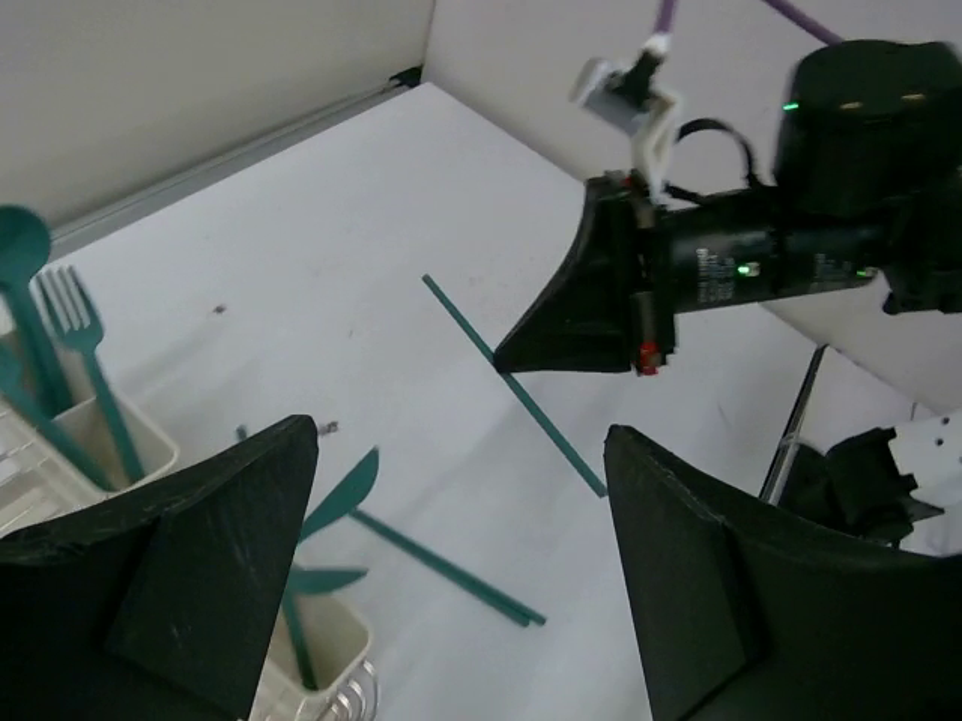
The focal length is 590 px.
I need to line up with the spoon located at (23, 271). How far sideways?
Left: 0.250 metres
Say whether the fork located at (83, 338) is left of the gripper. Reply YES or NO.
YES
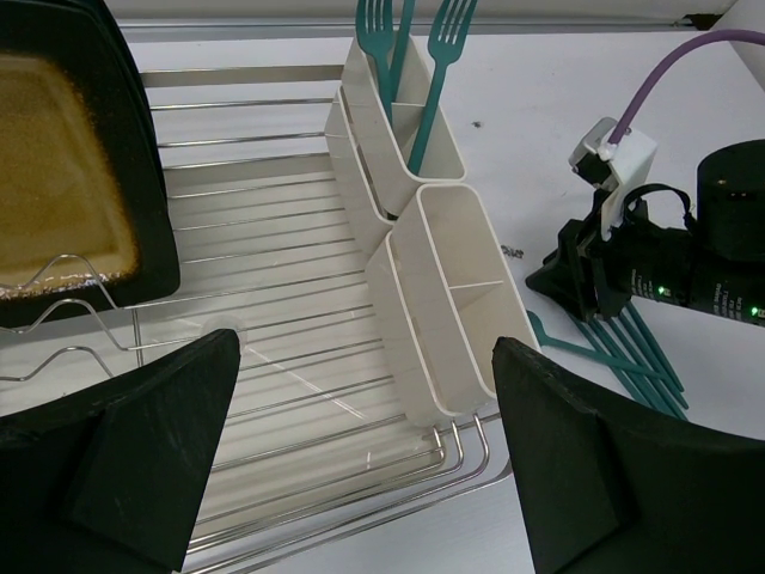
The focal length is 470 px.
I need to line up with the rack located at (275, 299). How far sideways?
Left: 0.085 metres
